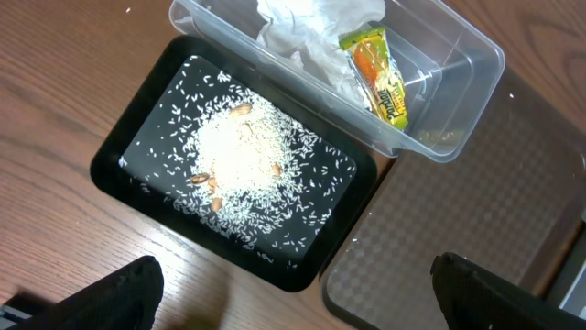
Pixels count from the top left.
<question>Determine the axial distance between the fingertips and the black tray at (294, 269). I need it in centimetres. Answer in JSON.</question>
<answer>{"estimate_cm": 21.1}</answer>
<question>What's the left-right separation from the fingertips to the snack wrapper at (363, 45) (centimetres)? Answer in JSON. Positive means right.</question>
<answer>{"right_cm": 7.5}</answer>
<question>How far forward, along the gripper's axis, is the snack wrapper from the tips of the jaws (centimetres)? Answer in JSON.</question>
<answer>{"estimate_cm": 28.3}</answer>
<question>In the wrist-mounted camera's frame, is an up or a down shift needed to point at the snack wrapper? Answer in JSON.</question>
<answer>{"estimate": "up"}</answer>
